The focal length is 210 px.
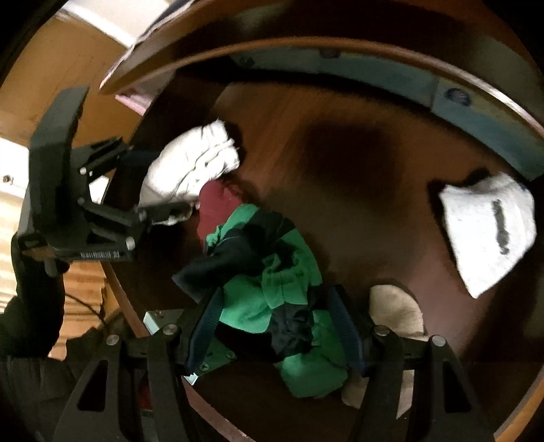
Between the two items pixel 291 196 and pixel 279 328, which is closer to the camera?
pixel 279 328

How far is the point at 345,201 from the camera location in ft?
0.528

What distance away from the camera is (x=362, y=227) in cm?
15.1

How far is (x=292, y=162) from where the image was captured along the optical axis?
18.7cm

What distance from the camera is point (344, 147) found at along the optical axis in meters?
0.167

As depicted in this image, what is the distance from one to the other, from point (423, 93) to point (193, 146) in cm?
22.2

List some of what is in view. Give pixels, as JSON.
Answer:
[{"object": "dark logo", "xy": [501, 227]}]

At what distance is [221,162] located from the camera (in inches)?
7.61

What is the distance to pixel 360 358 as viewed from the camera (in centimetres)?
6.2

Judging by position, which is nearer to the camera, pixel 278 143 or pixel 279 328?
pixel 279 328

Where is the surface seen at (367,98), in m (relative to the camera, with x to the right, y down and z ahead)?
(0.091, -0.130, 0.161)

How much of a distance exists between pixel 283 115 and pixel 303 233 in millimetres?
128

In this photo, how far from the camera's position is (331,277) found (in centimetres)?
15.5

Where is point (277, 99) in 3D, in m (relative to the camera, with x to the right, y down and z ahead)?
(0.004, -0.149, 0.206)

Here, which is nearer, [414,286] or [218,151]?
[414,286]

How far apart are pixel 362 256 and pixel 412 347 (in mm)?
89

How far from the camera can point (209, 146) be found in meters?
0.187

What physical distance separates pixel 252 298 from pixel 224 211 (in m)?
0.087
